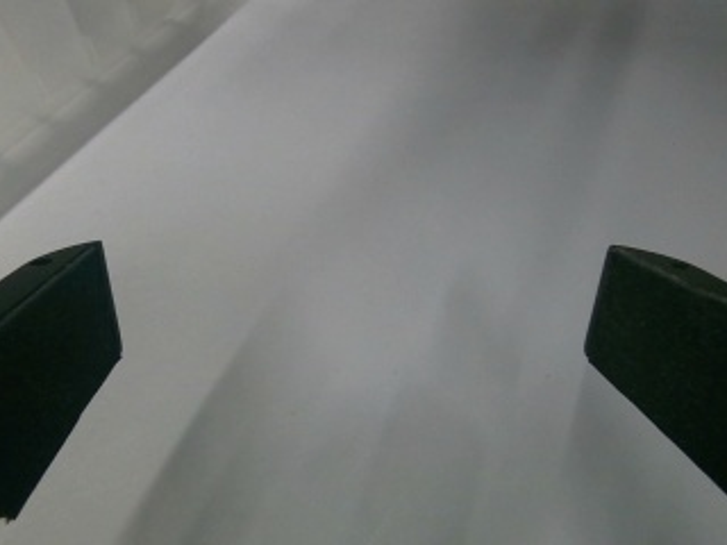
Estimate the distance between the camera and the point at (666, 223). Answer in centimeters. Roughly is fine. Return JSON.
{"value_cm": 16}
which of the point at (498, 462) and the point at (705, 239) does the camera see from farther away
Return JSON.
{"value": "point at (705, 239)"}
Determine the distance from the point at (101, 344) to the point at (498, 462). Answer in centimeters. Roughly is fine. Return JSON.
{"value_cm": 9}
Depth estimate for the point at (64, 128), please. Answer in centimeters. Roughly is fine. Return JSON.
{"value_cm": 17}
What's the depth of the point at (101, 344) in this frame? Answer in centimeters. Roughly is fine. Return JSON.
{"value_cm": 8}
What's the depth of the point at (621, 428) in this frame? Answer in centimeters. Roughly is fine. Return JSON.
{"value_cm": 12}
